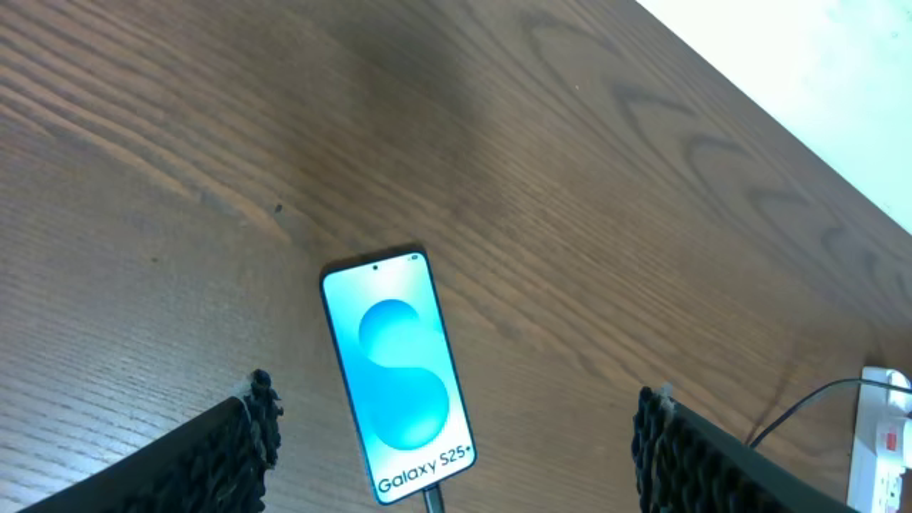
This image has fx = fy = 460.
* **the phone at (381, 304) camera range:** 30 cm.
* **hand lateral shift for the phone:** Left 5 cm.
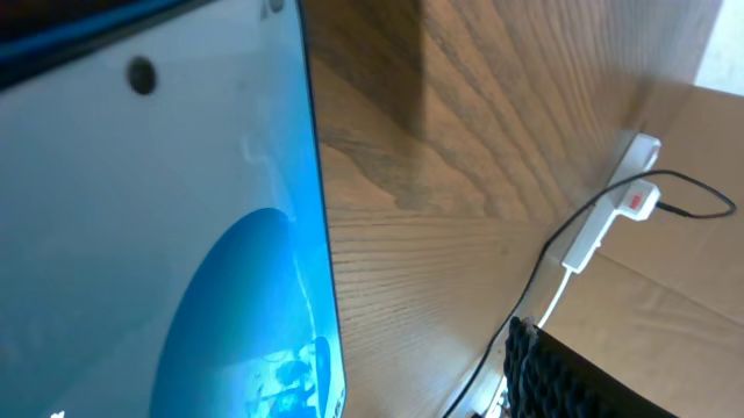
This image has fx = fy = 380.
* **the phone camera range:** 6 cm.
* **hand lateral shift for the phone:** Left 3 cm.
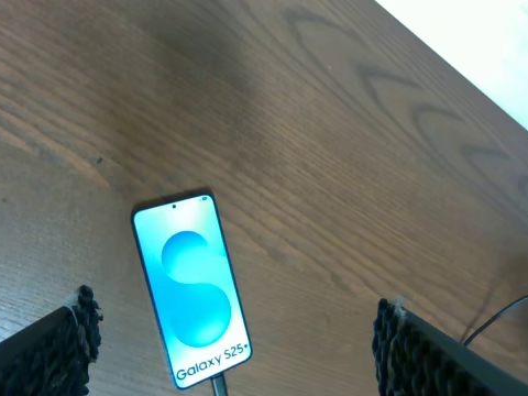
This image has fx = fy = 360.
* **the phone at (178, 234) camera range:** 30 cm.
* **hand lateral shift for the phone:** Left 5 cm.
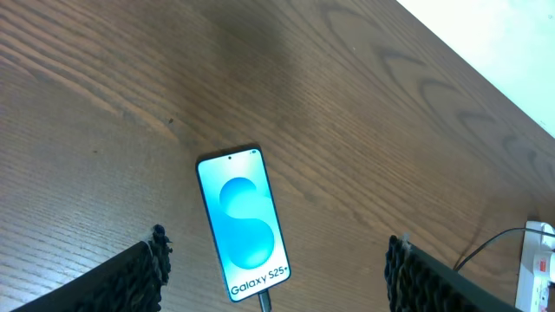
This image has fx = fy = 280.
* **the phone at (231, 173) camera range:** 30 cm.
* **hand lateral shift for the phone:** Left 5 cm.
